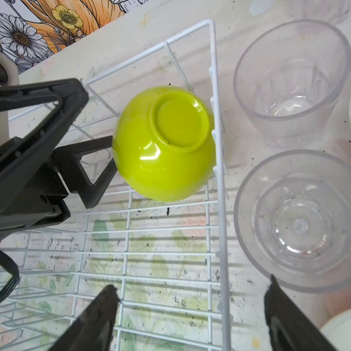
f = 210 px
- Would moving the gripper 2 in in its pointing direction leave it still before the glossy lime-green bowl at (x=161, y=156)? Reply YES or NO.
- YES
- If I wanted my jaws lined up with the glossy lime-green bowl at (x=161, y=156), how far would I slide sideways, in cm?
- 2.1 cm left
